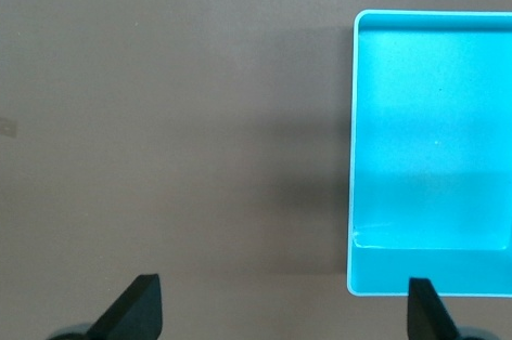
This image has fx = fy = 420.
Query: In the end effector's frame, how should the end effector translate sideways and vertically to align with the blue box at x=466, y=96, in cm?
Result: right 20.7, up 6.6
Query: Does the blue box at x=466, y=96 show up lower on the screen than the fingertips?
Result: no
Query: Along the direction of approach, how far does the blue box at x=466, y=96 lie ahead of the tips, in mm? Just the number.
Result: 379
